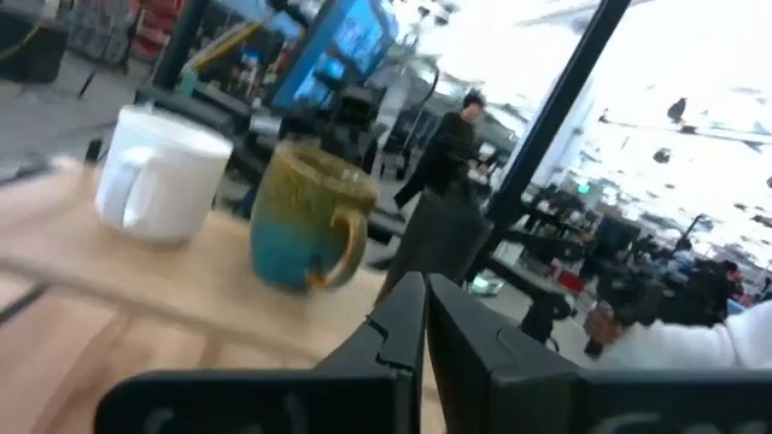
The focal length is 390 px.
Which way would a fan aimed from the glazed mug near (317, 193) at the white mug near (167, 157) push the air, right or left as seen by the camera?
Left
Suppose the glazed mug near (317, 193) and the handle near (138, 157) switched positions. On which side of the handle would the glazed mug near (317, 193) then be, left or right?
Left
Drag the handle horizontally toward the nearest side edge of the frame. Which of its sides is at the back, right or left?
Right
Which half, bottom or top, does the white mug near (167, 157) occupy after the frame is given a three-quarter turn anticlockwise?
Top
